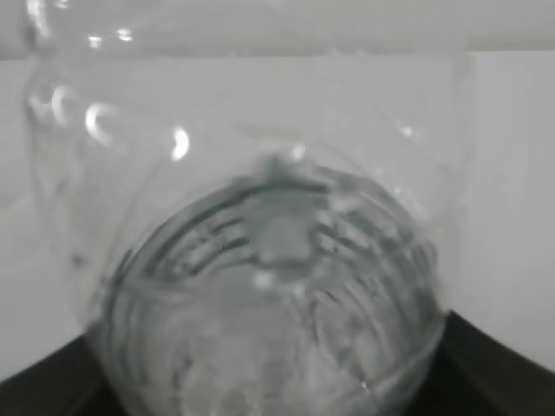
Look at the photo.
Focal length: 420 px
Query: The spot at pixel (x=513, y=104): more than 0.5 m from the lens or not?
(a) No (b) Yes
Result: (a) No
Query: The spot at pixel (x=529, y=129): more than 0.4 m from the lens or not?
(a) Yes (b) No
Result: (b) No
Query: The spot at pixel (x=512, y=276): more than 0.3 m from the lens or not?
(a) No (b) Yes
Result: (a) No
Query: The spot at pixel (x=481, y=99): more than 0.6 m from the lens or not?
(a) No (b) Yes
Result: (a) No
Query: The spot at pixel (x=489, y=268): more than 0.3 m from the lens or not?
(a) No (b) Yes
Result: (a) No
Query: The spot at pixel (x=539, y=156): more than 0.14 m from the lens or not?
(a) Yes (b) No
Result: (a) Yes
